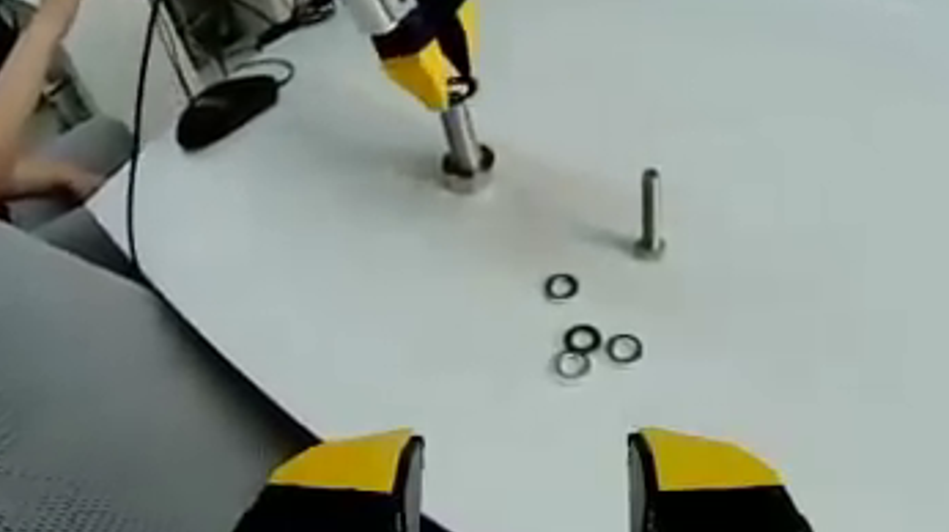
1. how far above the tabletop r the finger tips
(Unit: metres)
The tips are 0.134 metres up.
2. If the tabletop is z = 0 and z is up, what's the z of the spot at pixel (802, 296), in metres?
It's 0.000 metres up.
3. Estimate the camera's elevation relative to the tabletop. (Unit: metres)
The camera is at 0.262 metres.
